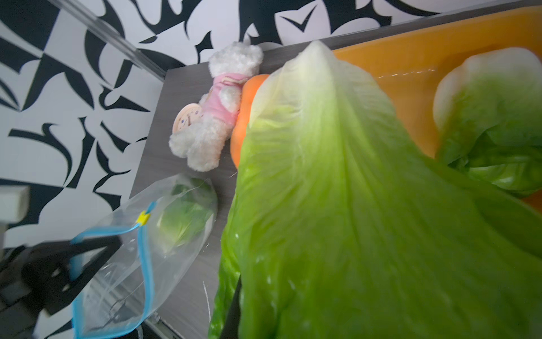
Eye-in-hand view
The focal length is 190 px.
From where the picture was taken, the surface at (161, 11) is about 50 cm away.
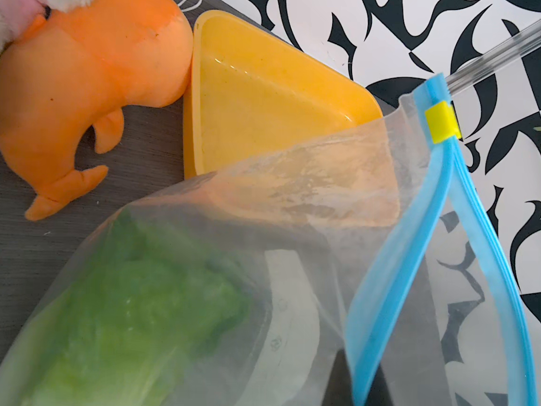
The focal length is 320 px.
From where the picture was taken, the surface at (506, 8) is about 51 cm away.
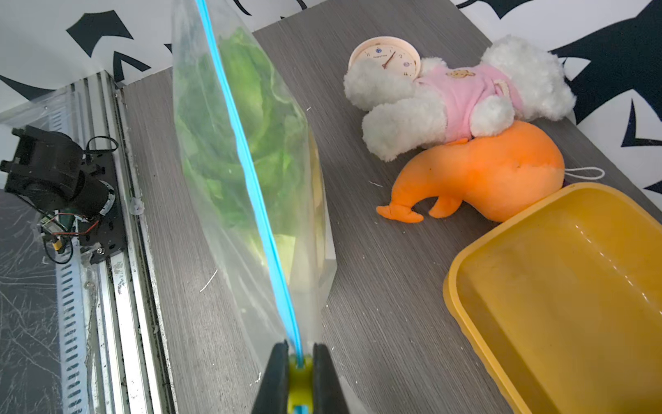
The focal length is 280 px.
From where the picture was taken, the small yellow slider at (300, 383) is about 8 cm away.
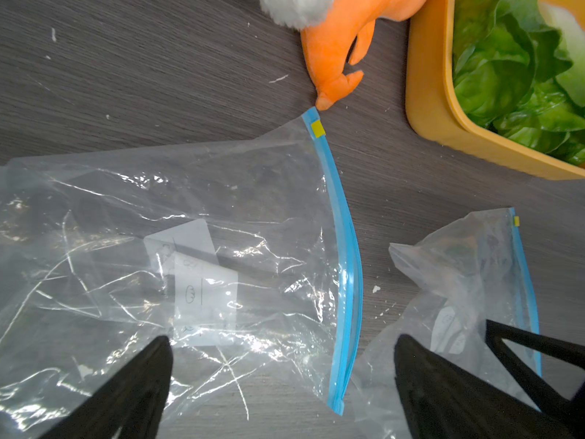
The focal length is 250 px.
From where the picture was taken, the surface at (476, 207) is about 36 cm away.
